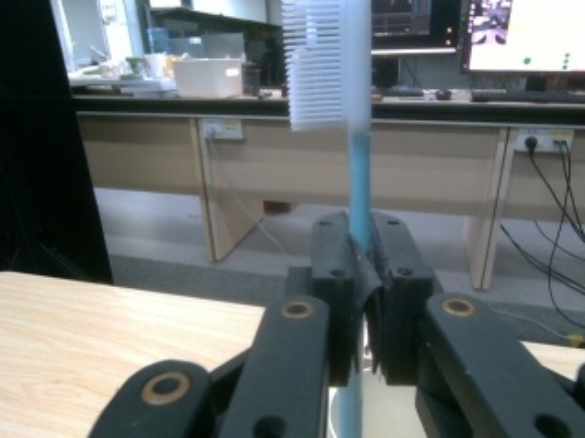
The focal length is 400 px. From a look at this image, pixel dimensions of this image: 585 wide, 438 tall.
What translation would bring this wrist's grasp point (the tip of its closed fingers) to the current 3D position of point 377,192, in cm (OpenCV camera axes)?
(31.7, -11.0, 142.6)

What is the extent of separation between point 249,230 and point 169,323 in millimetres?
1663

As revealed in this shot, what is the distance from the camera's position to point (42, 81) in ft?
3.93

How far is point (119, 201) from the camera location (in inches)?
106.39

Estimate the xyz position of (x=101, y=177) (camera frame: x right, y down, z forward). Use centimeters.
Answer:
(-86.4, -18.7, 186.4)

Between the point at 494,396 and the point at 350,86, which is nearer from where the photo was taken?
the point at 494,396

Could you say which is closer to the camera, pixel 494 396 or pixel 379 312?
pixel 494 396

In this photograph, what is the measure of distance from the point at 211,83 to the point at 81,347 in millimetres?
1337

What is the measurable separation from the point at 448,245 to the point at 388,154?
75.1 centimetres

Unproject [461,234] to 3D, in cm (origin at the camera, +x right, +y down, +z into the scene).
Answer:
(89.7, 8.2, 204.8)

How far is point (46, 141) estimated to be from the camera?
1276mm

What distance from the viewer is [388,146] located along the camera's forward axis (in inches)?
57.12

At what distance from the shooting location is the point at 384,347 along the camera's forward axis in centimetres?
7.8

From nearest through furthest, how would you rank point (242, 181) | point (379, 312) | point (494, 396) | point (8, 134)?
point (494, 396) < point (379, 312) < point (8, 134) < point (242, 181)

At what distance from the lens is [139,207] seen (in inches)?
102.15

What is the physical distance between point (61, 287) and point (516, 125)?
974 millimetres

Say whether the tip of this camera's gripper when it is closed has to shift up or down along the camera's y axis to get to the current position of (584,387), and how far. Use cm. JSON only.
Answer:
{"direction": "down", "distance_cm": 1.7}

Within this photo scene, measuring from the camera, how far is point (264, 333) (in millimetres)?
64

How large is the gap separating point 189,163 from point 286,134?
0.45 metres

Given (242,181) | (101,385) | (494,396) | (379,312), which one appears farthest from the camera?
(242,181)

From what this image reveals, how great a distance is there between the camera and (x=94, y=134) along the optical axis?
177.6 centimetres

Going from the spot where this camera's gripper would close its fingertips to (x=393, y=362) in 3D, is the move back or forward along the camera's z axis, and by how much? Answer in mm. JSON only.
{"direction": "back", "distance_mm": 33}

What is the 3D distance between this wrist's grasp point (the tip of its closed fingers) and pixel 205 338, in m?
0.36

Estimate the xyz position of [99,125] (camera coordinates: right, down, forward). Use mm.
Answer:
(-819, -402, 1748)

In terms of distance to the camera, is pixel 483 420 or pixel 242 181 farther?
pixel 242 181

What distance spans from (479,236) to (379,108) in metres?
0.84

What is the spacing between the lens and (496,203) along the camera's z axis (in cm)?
141.4
